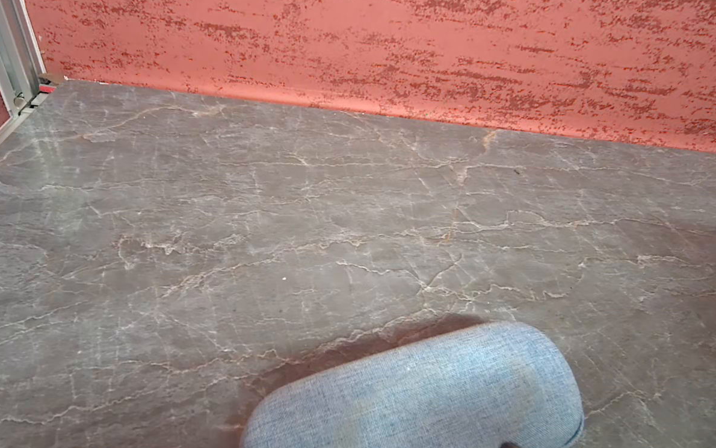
Input: The blue-grey fabric case @ [404, 441] and the spot at pixel [42, 183]: which of them is farther from the lens?
Output: The spot at pixel [42, 183].
Input: The spot at pixel [123, 106] and the spot at pixel [231, 383]: which of them is farther from the lens?
Output: The spot at pixel [123, 106].
Input: The spot at pixel [330, 11] and the spot at pixel [602, 269]: which of them is farther from the lens?
Output: The spot at pixel [330, 11].
Input: The spot at pixel [438, 14] and the spot at pixel [158, 155]: which of them is farther from the lens?
Output: The spot at pixel [438, 14].
Input: Give me the direct distance from the spot at pixel [231, 383] to the blue-grey fabric case @ [404, 441]. In cm, please.
Output: 8.7 centimeters.
Input: Find the distance between the spot at pixel [438, 14] and the spot at pixel [330, 11]. In cm, please.
Output: 10.1 centimeters.
